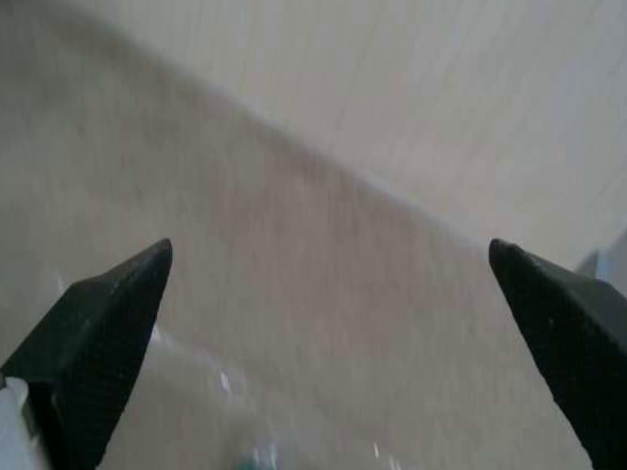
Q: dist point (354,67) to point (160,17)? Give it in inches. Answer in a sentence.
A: That's roughly 14.3 inches.
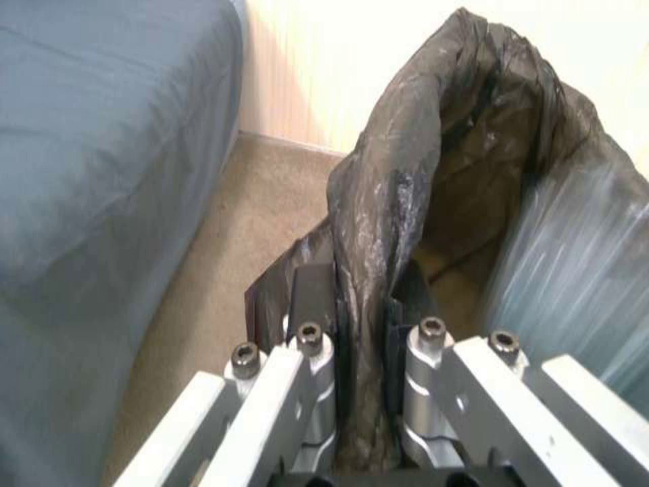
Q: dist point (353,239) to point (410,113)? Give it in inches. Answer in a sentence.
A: That's roughly 1.8 inches.
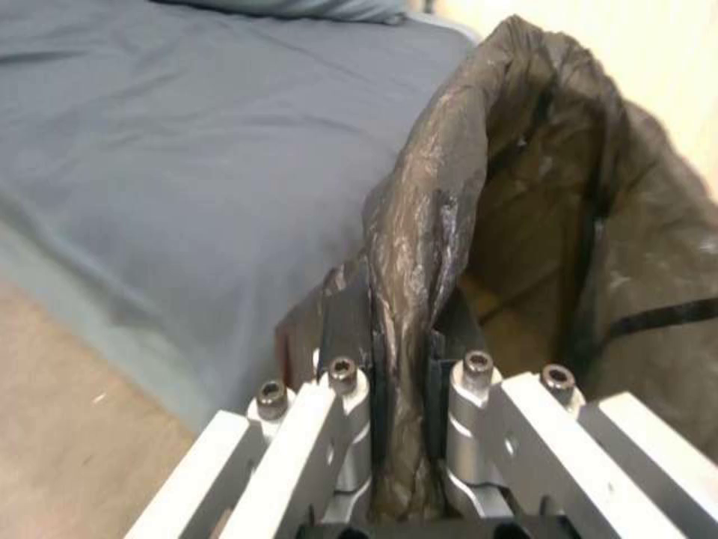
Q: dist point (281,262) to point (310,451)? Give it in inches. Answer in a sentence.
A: That's roughly 9.0 inches.
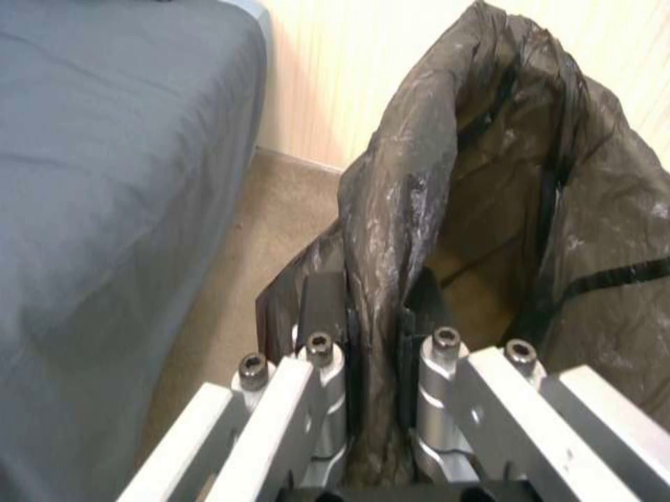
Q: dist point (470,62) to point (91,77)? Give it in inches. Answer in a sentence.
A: That's roughly 17.3 inches.
